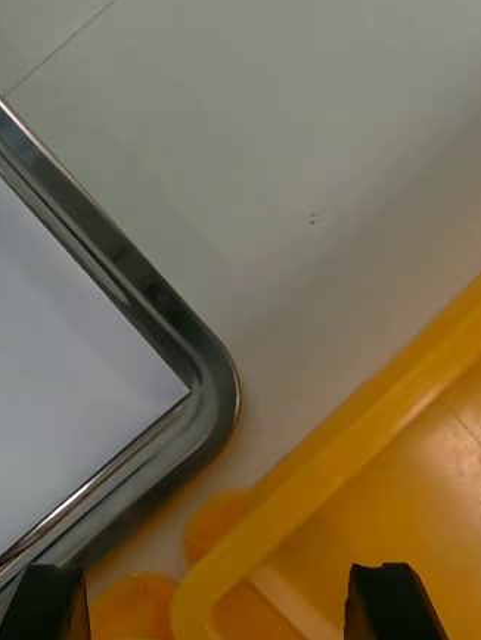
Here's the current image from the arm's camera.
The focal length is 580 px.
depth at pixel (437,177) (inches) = 11.4
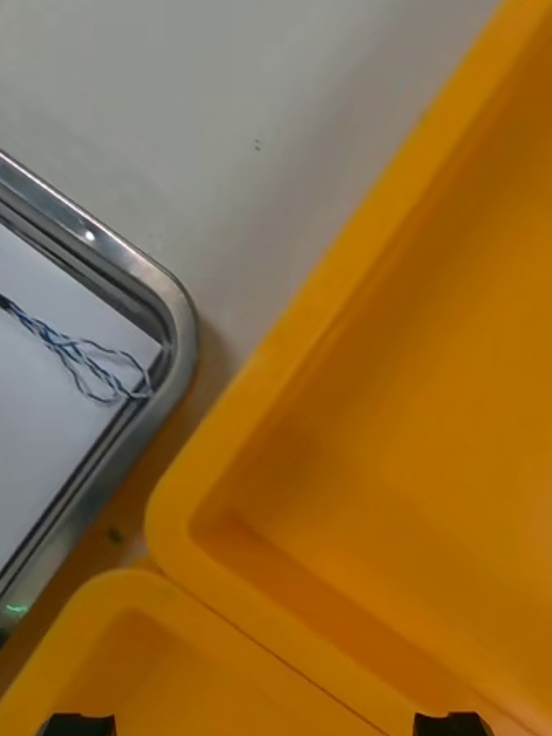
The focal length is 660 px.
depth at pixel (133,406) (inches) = 11.6
